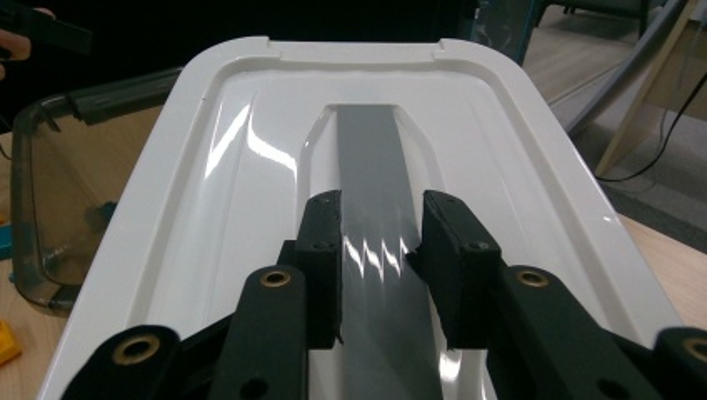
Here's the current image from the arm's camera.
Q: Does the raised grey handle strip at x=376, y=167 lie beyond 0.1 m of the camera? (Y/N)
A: Y
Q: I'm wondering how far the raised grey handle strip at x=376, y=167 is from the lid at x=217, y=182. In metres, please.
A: 0.075 m
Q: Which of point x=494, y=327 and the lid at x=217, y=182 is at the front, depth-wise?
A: point x=494, y=327
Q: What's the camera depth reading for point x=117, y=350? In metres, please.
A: 0.055 m
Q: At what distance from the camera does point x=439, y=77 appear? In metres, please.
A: 0.225 m
